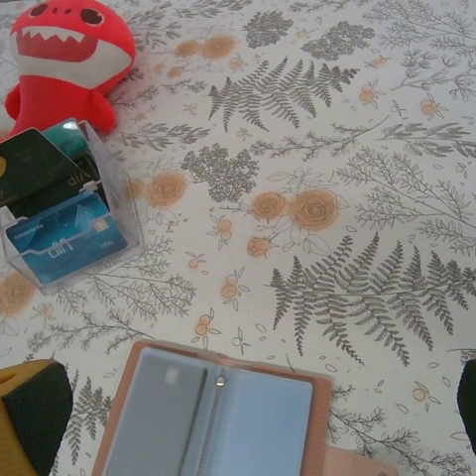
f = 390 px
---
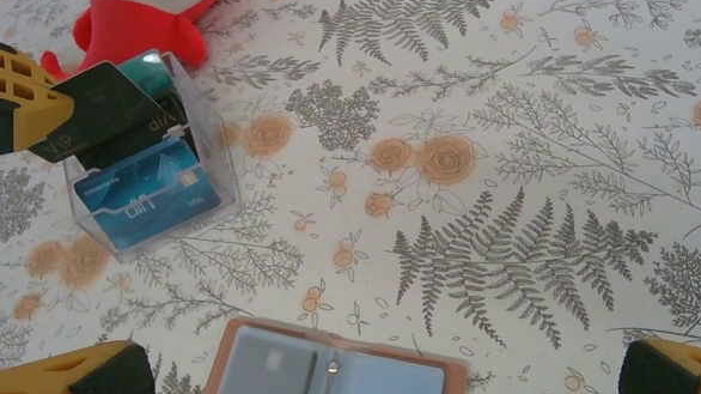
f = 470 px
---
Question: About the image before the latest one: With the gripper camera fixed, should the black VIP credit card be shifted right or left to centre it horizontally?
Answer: right

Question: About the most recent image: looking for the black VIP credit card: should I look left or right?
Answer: left

